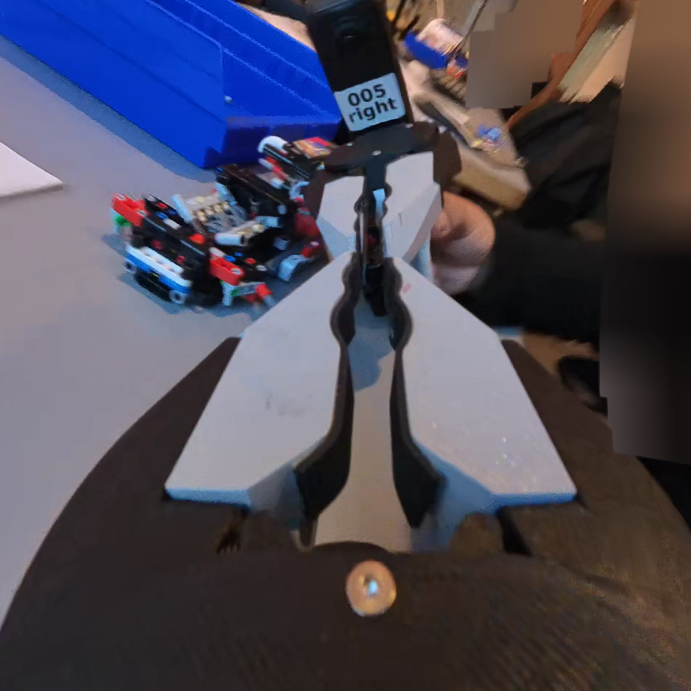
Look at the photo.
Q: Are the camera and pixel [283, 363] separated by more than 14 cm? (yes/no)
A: no
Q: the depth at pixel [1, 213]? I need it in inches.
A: ~9.2 in
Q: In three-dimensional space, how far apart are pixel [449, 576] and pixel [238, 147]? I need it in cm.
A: ~37.3 cm
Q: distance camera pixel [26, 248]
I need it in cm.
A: ~22.3 cm
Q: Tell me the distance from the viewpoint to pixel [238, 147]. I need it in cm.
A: ~34.9 cm
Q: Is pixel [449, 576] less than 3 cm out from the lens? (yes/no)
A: no
